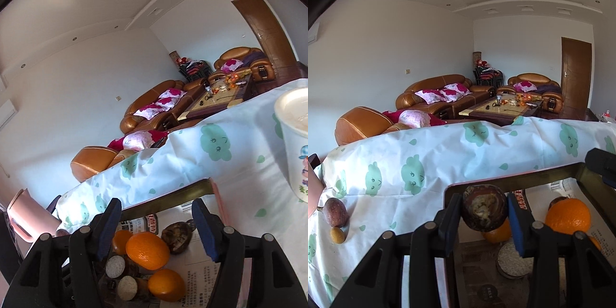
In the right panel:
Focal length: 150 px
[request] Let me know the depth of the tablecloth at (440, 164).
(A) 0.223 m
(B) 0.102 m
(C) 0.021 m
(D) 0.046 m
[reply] A
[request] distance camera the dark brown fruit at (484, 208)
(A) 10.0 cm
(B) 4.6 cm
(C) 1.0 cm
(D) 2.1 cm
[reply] A
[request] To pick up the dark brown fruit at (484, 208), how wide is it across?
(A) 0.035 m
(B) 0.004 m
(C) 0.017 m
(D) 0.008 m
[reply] A
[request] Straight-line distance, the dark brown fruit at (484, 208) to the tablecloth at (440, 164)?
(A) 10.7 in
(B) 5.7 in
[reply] B
